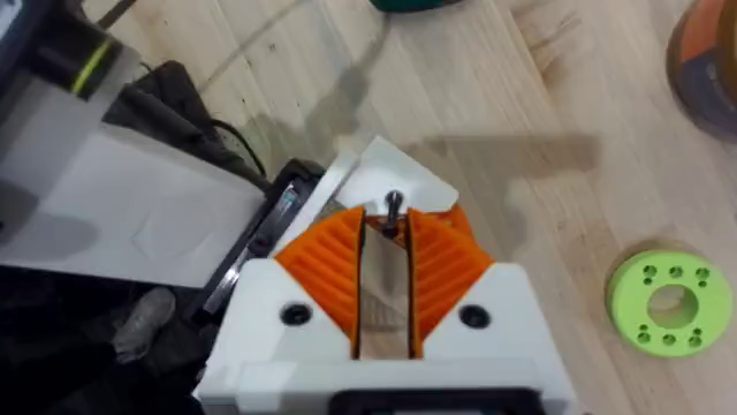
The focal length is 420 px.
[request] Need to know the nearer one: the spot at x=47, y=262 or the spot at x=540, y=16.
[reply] spot at x=47, y=262
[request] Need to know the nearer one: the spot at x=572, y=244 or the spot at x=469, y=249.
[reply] spot at x=469, y=249
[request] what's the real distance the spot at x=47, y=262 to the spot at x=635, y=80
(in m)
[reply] 0.400
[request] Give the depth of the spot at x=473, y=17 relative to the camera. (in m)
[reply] 0.360
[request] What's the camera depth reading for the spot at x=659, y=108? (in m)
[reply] 0.343
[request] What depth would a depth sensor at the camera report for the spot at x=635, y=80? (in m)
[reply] 0.343
